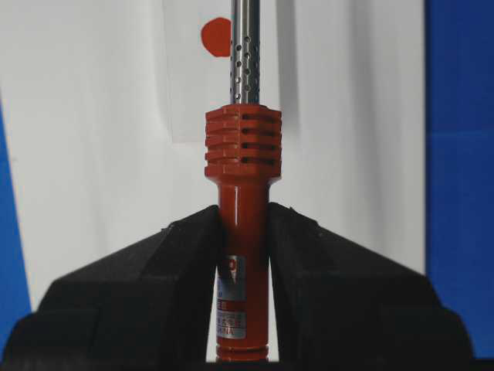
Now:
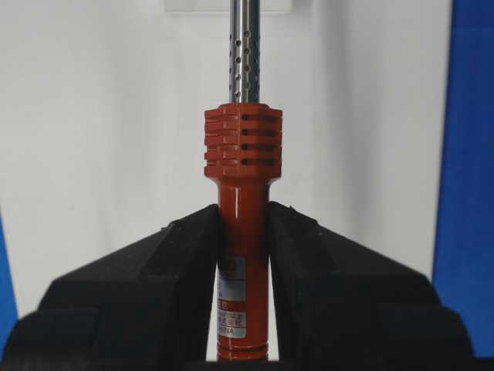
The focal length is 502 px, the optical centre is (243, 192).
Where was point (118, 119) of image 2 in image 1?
[136, 223]
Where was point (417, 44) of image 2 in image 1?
[400, 149]
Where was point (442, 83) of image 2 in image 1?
[425, 182]
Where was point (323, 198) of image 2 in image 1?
hidden
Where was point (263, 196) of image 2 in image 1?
on the gripper
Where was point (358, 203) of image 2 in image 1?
hidden
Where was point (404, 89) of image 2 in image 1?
[390, 188]
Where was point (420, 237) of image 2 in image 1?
hidden
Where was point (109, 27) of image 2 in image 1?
[128, 146]
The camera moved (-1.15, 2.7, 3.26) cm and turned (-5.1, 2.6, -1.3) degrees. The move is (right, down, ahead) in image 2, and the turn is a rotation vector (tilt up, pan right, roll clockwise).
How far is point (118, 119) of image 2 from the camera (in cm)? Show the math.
Match in image 1: (136, 223)
Lens distortion: small
Without the rotation = (136, 223) rotated by (5.1, -2.6, 1.3) degrees = (112, 176)
Disparity in y = 176 - 119 = 57 px
Pixels from centre = 176 - 192 = -16 px
Depth = (focal length * move down - pixels from centre * move ahead) / disparity = (502 * 2.7 - (-16) * 3.26) / 57 = (1355.4 - (-52.16)) / 57 = 1407.56 / 57 = 24.7 cm
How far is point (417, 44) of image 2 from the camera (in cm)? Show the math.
Match in image 1: (400, 149)
Lens distortion: small
Without the rotation = (400, 149) rotated by (5.1, -2.6, 1.3) degrees = (378, 108)
Disparity in y = 108 - 44 = 64 px
Pixels from centre = 108 - 192 = -84 px
Depth = (focal length * move down - pixels from centre * move ahead) / disparity = (502 * 2.7 - (-84) * 3.26) / 64 = (1355.4 - (-273.84)) / 64 = 1629.24 / 64 = 25.5 cm
